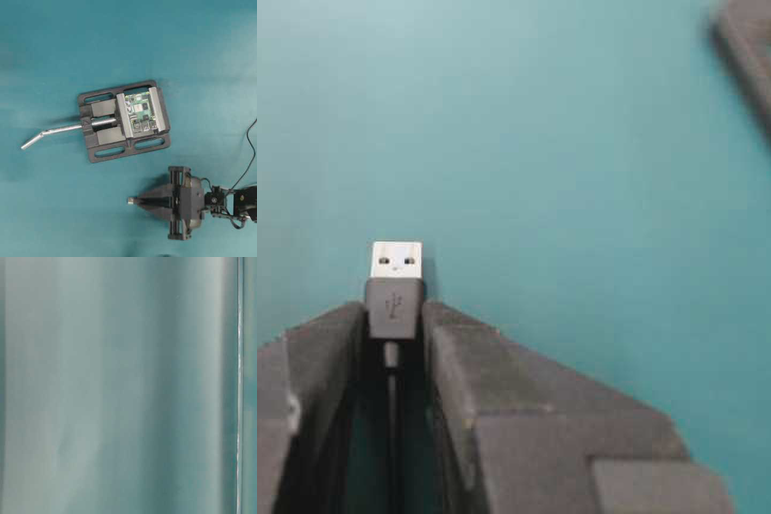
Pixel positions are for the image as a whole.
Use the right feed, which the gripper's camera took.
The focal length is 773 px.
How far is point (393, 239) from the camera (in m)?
0.19
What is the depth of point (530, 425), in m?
0.09
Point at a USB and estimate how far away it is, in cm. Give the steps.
Pixel: (395, 277)
Opposite edges: (367, 290), (422, 290)
Size in the image = 422 − 367 = 55 px
True size ≈ 1.2 cm
Depth = focal length × true size ÷ size in the image = 773 × 1.2 ÷ 55 = 16.9 cm
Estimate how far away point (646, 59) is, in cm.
22.4
